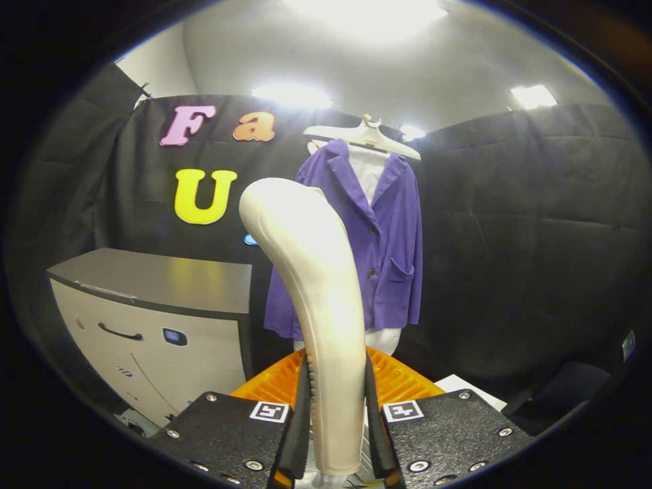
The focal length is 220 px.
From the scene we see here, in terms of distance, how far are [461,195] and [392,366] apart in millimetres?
787

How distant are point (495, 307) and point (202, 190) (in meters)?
1.022

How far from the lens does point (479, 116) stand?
0.583 metres

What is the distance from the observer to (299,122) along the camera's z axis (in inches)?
30.57

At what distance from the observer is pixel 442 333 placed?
62.9cm

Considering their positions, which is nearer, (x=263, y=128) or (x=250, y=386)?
(x=250, y=386)

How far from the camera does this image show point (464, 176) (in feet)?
2.195

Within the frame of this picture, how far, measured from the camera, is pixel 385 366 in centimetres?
10.2

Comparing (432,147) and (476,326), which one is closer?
(476,326)

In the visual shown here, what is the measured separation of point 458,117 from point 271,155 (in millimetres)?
828

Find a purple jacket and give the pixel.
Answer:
[385,238]

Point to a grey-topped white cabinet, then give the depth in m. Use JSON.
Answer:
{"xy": [168, 318], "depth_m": 0.166}

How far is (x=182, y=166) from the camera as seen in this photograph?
2.063 ft

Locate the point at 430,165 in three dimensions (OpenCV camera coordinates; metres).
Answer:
(0.460, -0.410, 0.854)

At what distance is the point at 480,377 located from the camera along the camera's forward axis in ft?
1.391

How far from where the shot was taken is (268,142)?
29.17 inches

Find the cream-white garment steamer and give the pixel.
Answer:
[311, 285]

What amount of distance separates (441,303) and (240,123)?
1.066m

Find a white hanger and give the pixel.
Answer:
[365, 134]

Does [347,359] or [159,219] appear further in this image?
[159,219]

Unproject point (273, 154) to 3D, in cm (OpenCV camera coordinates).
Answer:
(-19.8, -38.5, 75.3)
